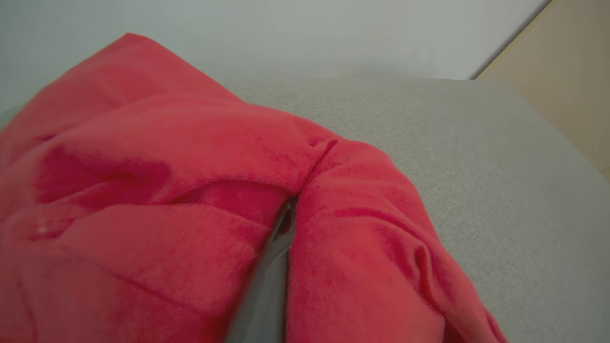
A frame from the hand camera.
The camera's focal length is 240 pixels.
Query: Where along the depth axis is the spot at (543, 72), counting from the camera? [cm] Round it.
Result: 79
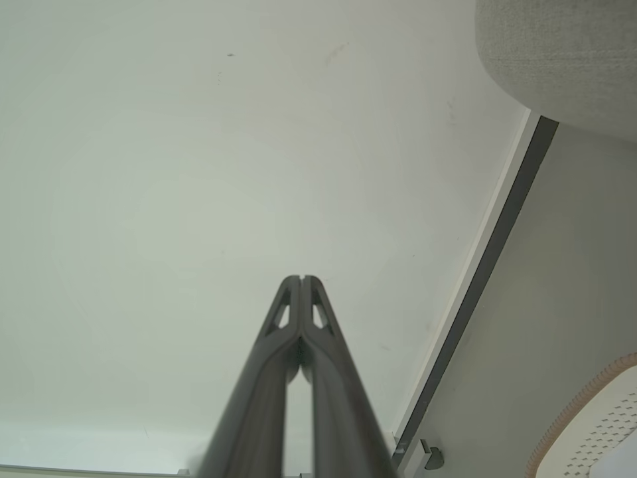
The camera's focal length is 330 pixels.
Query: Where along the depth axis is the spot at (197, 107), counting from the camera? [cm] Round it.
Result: 55
